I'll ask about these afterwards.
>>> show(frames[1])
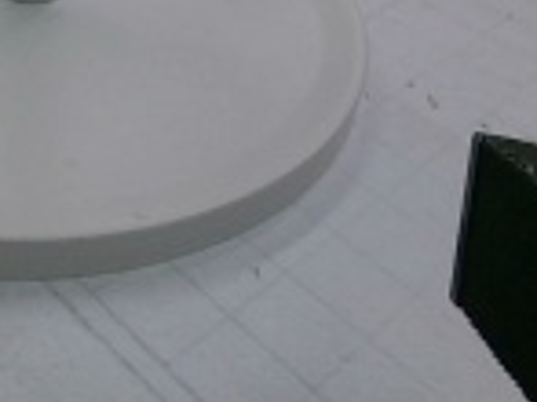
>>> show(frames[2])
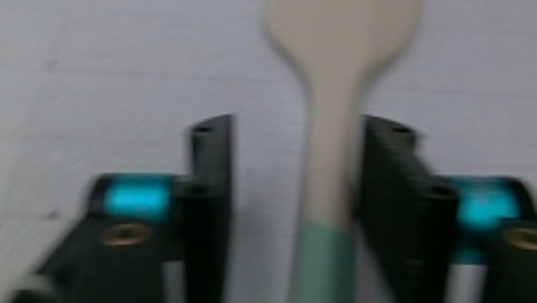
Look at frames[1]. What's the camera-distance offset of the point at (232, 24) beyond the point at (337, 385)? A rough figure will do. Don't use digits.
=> seventy-four millimetres
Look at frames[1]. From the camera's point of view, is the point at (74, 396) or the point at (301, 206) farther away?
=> the point at (301, 206)
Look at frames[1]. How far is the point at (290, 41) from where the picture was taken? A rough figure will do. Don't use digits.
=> two hundred forty-four millimetres
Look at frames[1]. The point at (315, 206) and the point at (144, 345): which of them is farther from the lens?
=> the point at (315, 206)
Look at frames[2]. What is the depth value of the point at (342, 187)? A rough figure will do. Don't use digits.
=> ninety-seven millimetres
